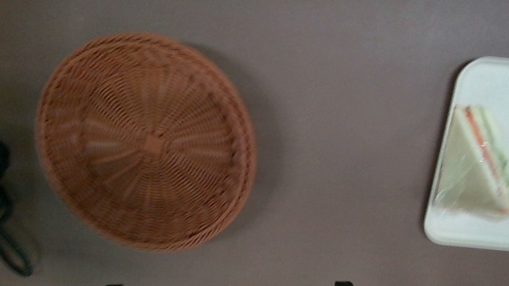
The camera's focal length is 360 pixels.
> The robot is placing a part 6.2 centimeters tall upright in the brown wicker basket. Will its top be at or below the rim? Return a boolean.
False
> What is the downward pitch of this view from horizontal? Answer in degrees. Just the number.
74
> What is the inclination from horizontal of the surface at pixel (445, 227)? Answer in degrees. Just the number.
1
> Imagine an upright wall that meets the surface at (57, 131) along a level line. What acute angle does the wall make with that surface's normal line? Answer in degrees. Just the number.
55
